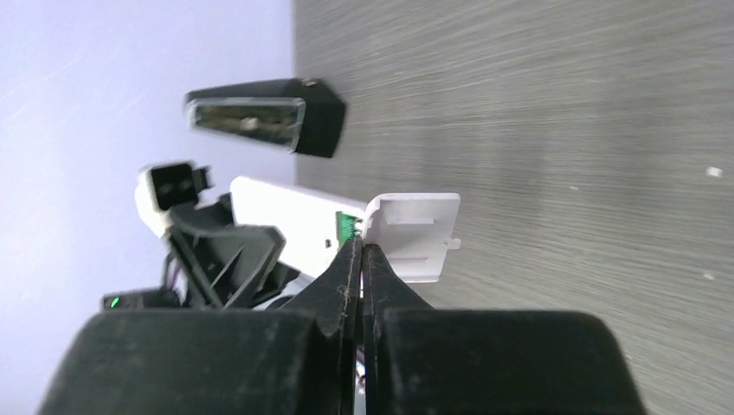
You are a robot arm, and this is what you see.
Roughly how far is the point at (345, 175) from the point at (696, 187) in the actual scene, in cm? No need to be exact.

40 cm

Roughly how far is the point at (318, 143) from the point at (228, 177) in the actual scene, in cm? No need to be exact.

25 cm

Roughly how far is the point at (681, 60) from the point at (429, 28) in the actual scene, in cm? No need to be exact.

23 cm

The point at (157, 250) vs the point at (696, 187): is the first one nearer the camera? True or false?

false

